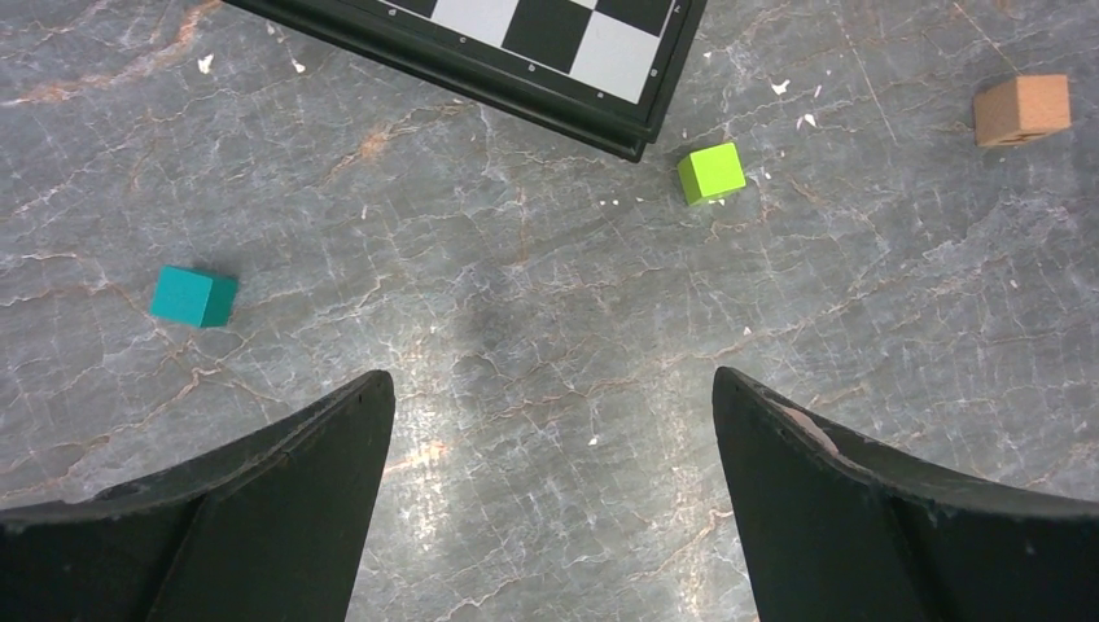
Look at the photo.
[request] From this photo, how wide is the lime-green brick at (712, 174)?
[reply] Roughly 3.1cm.
[request] Say the depth of the chessboard at (566, 61).
[reply] Roughly 27.1cm.
